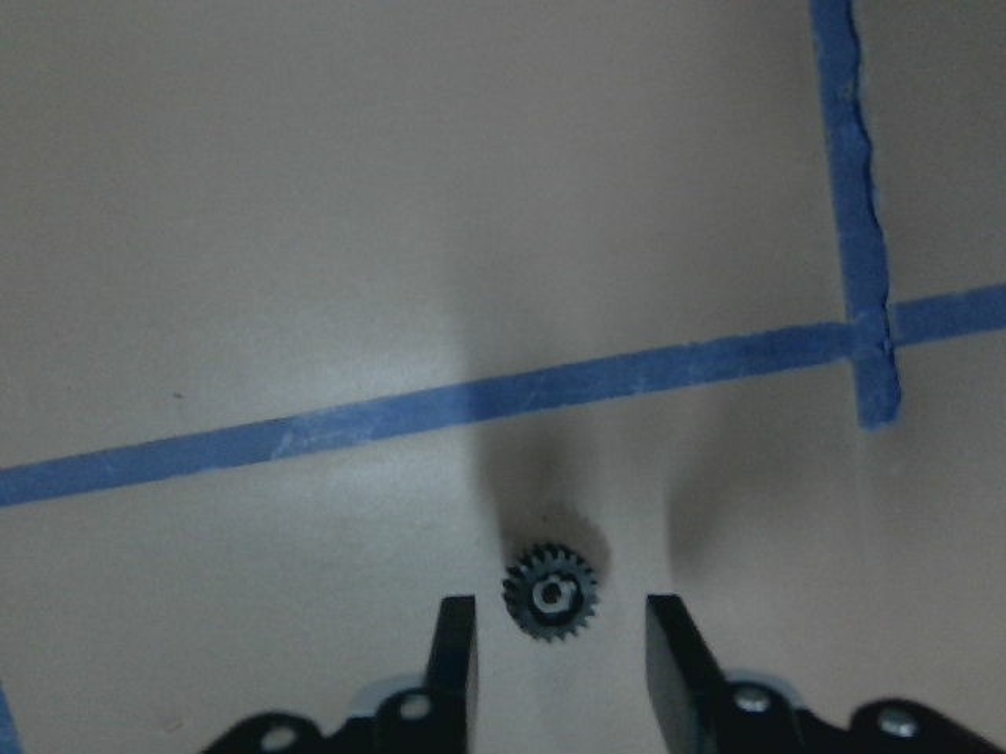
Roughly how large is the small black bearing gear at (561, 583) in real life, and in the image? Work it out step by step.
Real size ≈ 2.3 cm
Edge pixels: (518, 624), (586, 561)
Size in the image = sqrt((586 - 518)^2 + (624 - 561)^2) = 93 px
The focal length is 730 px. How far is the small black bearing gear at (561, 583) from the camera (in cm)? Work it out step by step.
Depth = focal length * real size / size in the image = 730 * 2.3 / 93 = 18.1 cm
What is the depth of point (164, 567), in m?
0.190
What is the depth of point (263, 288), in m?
0.175
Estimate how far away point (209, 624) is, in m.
0.191
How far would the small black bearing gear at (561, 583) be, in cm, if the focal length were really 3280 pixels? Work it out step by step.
Depth = focal length * real size / size in the image = 3280 * 2.3 / 93 = 81.1 cm
